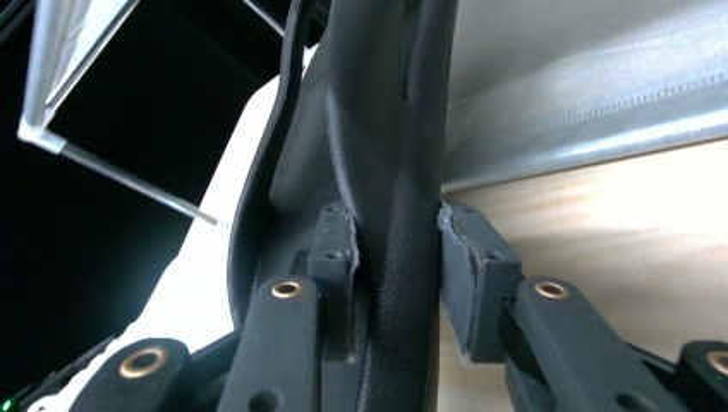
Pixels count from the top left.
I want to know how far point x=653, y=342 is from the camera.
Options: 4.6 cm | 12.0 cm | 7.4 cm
12.0 cm
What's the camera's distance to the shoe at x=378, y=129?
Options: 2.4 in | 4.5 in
4.5 in
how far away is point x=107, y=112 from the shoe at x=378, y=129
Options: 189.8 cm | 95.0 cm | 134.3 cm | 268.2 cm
134.3 cm
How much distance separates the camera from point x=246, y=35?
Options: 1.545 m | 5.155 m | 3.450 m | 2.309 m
1.545 m
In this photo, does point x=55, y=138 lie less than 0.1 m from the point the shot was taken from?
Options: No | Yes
No
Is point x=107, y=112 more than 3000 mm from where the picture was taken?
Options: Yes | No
No
